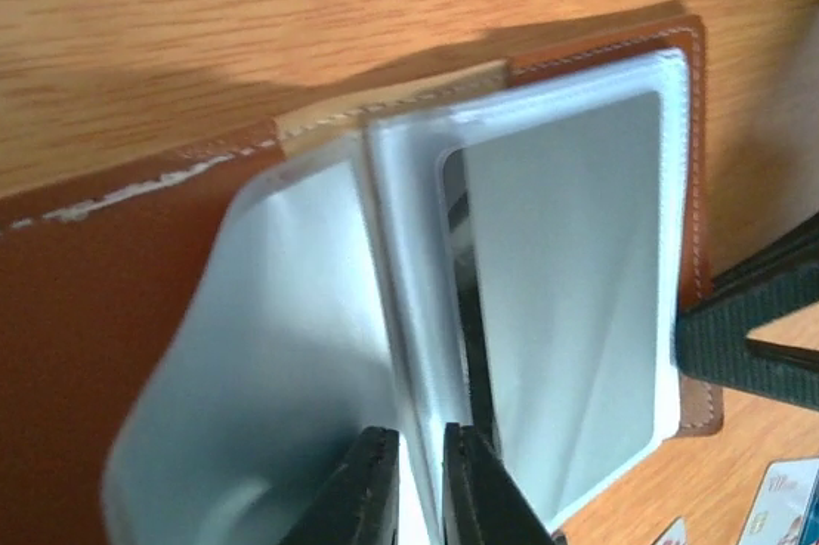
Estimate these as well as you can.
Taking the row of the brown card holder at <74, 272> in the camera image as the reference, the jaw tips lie below it.
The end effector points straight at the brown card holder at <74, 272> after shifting 4.4 centimetres left and 3.8 centimetres up.
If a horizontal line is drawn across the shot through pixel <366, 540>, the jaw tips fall above it.
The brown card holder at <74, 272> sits 7.2 centimetres from the camera.
